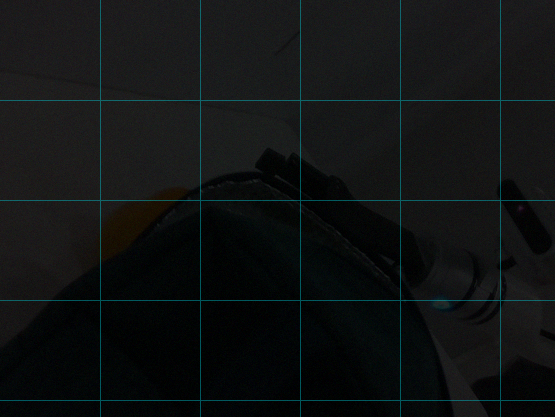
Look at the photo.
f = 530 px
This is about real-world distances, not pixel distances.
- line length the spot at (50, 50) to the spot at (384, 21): 47.8 centimeters
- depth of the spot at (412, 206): 172.3 centimeters
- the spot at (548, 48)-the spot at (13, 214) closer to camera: the spot at (13, 214)
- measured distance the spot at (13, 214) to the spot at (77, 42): 16.5 centimeters
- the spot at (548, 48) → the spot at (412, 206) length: 59.4 centimeters
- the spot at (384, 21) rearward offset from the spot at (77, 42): 30.6 centimeters
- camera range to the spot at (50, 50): 42.9 centimeters
